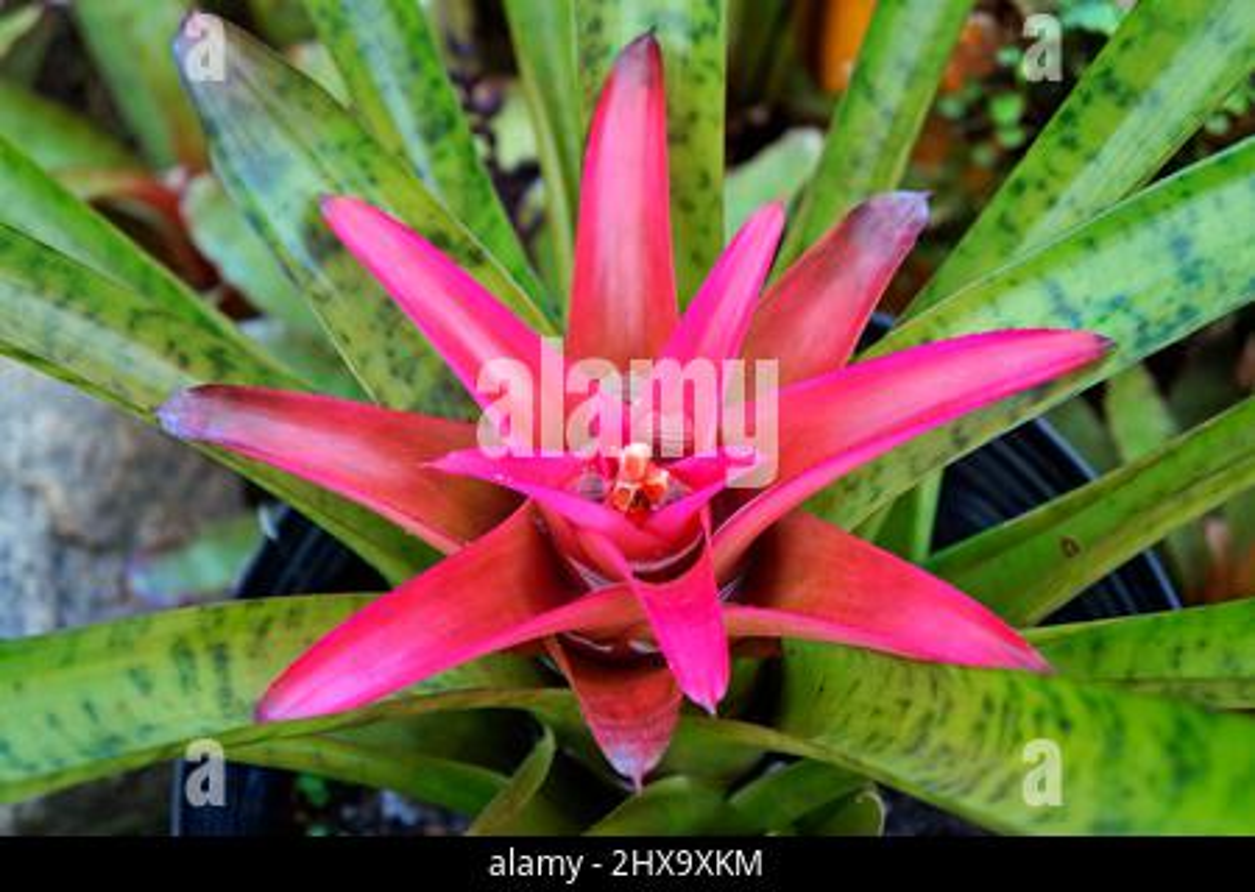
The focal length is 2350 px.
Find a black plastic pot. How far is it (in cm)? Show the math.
Position in the image: (960, 514)
Edges: (182, 765), (1153, 556)
Size in the image = √((1153 - 182)² + (765 - 556)²) = 993 px
True size ≈ 23.9 cm
Distance = focal length × true size / size in the image = 2350 × 23.9 / 993 = 56.6 cm
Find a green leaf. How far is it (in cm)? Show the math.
Position in the image: (283, 207)
Edges: (224, 26), (464, 408)
Size in the image = √((464 - 224)² + (408 - 26)²) = 451 px
True size ≈ 8.2 cm
Distance = focal length × true size / size in the image = 2350 × 8.2 / 451 = 42.7 cm
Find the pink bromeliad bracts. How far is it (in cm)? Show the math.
Position in the image: (640, 505)
Edges: (171, 430), (1100, 355)
Size in the image = √((1100 - 171)² + (430 - 355)²) = 932 px
True size ≈ 14.8 cm
Distance = focal length × true size / size in the image = 2350 × 14.8 / 932 = 37.3 cm
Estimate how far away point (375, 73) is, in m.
0.464
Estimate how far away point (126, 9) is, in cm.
68.7
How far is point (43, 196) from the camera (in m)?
0.451
